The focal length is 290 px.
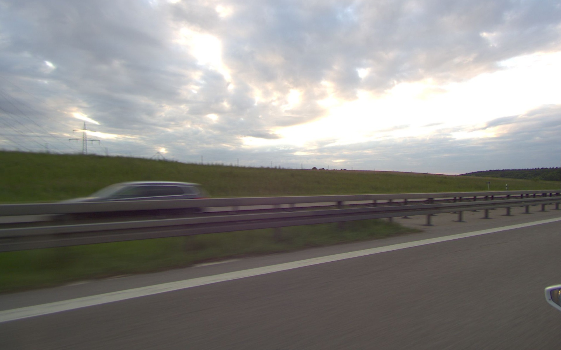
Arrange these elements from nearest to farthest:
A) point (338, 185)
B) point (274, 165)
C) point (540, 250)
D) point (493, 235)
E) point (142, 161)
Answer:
1. point (540, 250)
2. point (493, 235)
3. point (142, 161)
4. point (338, 185)
5. point (274, 165)

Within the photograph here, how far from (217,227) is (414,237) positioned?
16.7ft

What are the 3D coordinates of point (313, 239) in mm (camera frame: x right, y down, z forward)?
(716, 1405, 6755)

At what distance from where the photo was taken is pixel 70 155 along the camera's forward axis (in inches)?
1039

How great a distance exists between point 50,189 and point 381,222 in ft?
70.2

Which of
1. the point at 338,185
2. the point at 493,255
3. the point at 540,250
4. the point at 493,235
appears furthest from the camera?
the point at 338,185

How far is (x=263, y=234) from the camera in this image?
265 inches

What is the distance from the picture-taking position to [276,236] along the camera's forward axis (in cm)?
673

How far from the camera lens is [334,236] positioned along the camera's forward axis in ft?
23.6

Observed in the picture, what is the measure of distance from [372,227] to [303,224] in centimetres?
244

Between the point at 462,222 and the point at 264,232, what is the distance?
312 inches

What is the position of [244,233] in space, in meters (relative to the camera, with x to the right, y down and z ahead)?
(-0.88, 1.27, 6.69)

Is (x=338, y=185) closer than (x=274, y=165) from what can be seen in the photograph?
Yes

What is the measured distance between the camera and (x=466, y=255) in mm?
5794

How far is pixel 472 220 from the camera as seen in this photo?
1113 cm

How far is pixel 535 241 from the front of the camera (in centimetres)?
731

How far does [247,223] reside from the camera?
602cm

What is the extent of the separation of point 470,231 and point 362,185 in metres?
27.4

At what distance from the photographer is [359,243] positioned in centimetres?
682

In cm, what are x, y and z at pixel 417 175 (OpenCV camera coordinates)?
(2531, -28, 5378)

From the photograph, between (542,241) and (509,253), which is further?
(542,241)

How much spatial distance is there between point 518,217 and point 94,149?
34052mm

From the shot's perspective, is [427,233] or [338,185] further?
[338,185]
